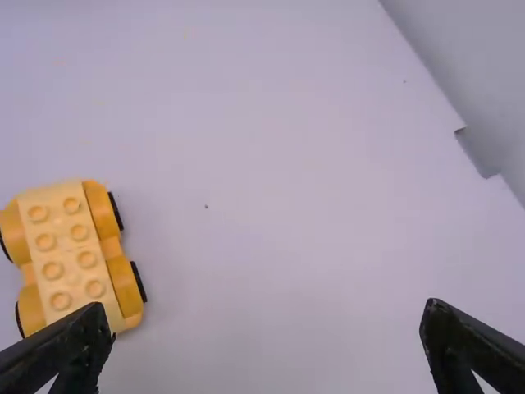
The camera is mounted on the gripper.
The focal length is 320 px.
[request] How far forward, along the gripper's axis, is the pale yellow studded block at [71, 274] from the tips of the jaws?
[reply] Around 6.0cm forward.
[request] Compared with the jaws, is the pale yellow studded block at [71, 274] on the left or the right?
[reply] From what I can see, left.
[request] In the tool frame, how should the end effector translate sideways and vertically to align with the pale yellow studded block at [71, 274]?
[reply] Shift 9.9cm left and 3.2cm down.
